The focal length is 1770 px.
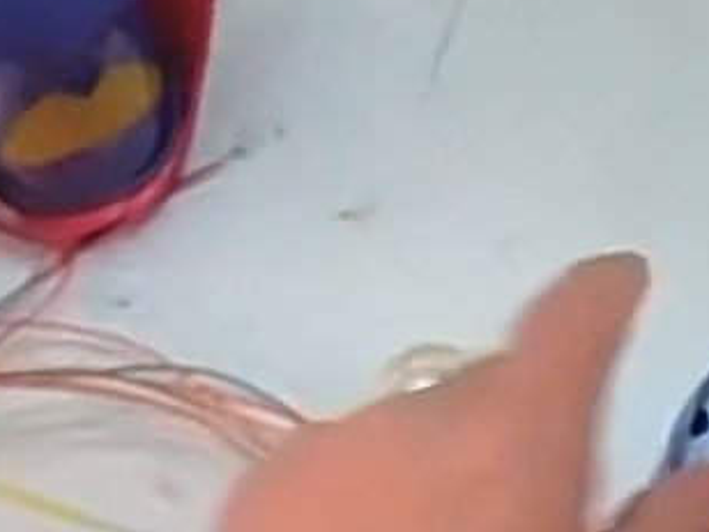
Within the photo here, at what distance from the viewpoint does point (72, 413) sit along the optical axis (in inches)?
15.81

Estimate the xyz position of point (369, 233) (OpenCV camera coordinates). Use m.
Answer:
(0.004, -0.008, 0.432)

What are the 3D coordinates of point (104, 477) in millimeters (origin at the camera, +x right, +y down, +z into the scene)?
(-56, 47, 394)

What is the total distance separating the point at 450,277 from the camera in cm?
42.8

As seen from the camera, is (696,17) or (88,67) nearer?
(88,67)

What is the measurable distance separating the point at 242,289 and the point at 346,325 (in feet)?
0.086

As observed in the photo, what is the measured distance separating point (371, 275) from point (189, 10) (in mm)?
77

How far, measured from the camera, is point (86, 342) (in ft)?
1.346

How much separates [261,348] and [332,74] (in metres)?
0.079

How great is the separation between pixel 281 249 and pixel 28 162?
64 millimetres

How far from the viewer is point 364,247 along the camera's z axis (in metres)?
0.430

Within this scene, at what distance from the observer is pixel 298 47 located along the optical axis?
453 millimetres

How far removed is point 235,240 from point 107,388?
0.162ft

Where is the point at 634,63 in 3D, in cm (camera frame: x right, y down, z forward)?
(7.1, -5.2, 45.4)

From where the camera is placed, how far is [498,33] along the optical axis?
457mm

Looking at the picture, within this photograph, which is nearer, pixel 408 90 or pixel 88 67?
pixel 88 67

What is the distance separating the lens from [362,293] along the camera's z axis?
424 mm

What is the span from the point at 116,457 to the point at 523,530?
134mm

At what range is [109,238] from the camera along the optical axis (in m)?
0.424

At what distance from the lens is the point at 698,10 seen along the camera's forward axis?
18.13 inches

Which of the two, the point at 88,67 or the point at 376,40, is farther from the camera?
the point at 376,40
